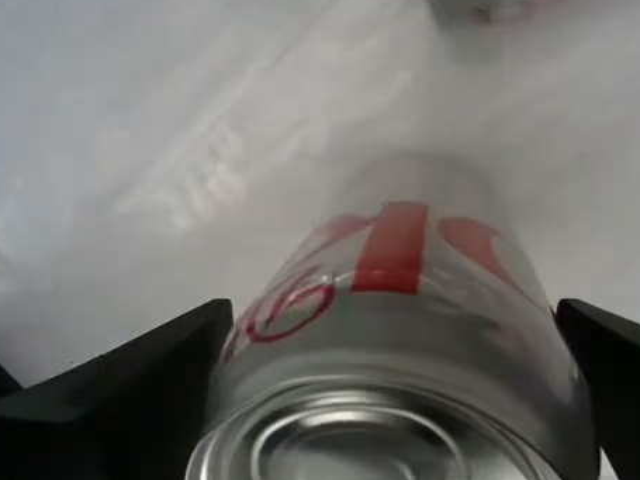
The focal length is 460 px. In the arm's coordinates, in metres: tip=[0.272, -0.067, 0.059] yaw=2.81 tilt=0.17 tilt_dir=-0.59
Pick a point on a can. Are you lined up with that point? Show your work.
Can: at (397, 380)
Where the gripper would land: (389, 317)
Gap right in the image ≈ 0.004 m
Gap up in the image ≈ 0.007 m, ignoring height (the point only appears below the landing spot because of the viewpoint)
Image right, in the arm's axes = (cos(yaw), sin(yaw)) = (cos(2.81), sin(2.81)) = (-0.946, 0.326)
Image up, in the arm's axes = (-sin(yaw), cos(yaw)) = (-0.326, -0.946)
Move = gap right × image right + gap up × image up = 0.004 × (-0.946, 0.326) + 0.007 × (-0.326, -0.946) = (-0.006, -0.005) m
Target = tip + move = (0.272, -0.067) + (-0.006, -0.005) = (0.266, -0.072) m
Length of the move = √((-0.006)² + (-0.005)²) = 0.008 m
Lined up (within 0.02 m)? 0.008 < 0.02, so yes
